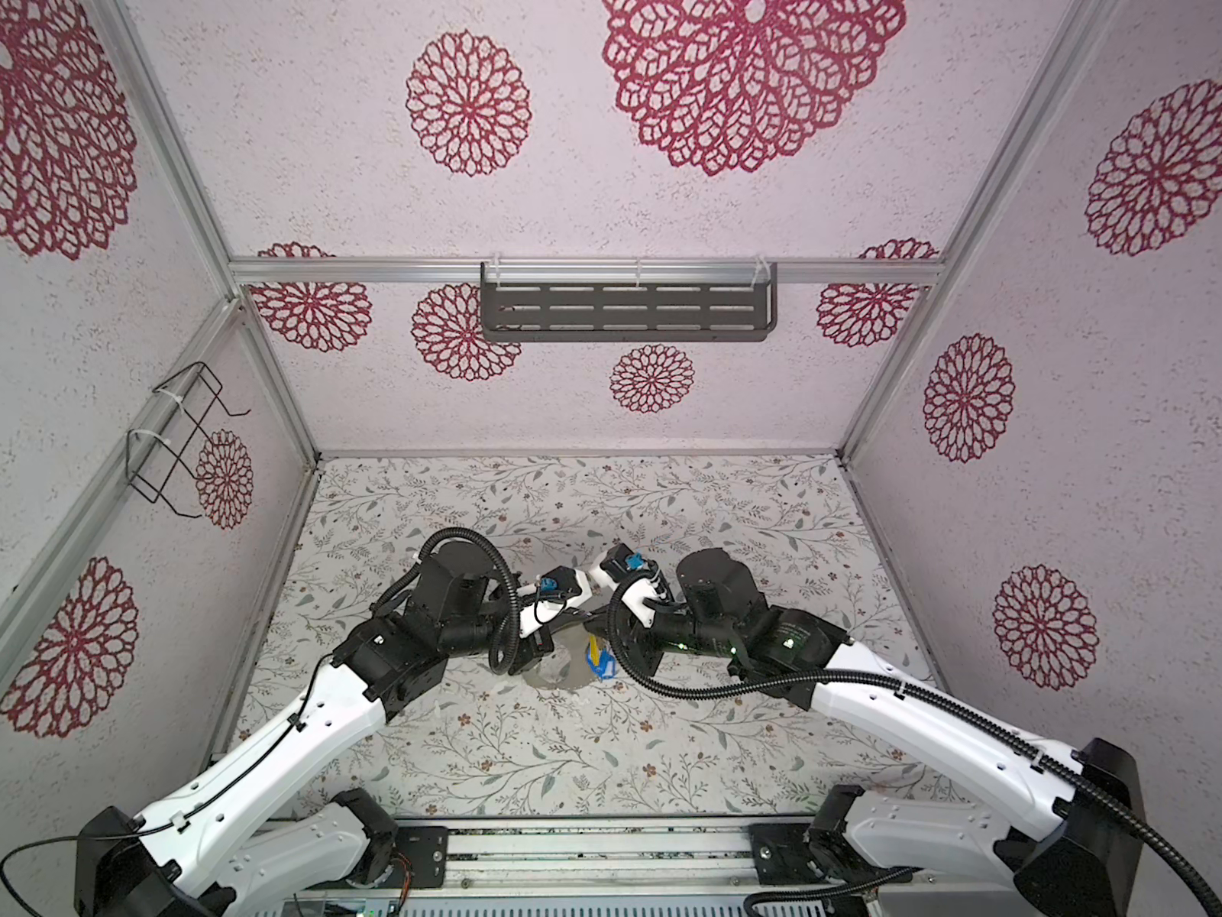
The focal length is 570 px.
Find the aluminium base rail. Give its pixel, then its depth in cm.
(615, 859), 76.9 cm
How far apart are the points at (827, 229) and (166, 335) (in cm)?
102.8
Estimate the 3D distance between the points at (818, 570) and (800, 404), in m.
0.360
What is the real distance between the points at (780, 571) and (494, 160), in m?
0.836
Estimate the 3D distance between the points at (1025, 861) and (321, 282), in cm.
115.0
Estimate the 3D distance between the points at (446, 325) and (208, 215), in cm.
39.0
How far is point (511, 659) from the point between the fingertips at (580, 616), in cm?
10.6
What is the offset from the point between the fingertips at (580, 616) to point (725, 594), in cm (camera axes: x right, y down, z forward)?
13.3, -5.0, -15.7
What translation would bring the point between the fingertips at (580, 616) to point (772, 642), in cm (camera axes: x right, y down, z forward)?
17.6, -0.6, -16.2
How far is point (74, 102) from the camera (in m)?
0.661
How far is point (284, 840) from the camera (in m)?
0.554
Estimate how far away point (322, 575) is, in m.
1.053
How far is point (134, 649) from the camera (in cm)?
76.6
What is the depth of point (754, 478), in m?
1.195
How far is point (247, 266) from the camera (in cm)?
93.5
